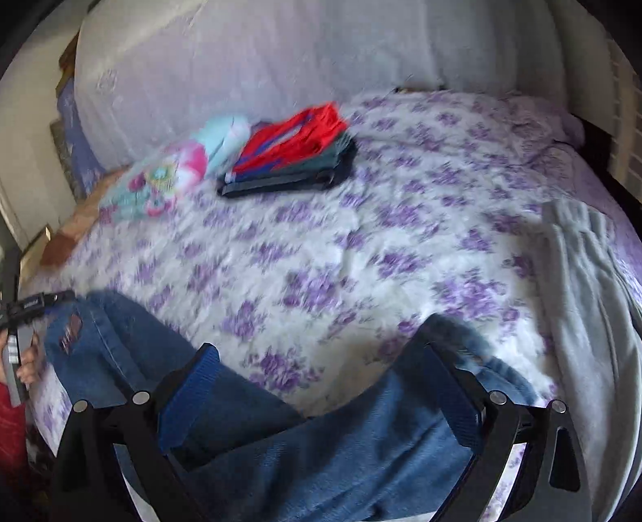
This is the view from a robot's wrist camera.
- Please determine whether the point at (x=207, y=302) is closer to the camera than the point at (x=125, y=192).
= Yes.
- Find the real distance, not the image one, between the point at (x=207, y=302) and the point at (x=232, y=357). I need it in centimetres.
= 8.7
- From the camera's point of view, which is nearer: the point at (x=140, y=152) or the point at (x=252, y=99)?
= point at (x=252, y=99)
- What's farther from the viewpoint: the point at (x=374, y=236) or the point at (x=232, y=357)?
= point at (x=374, y=236)
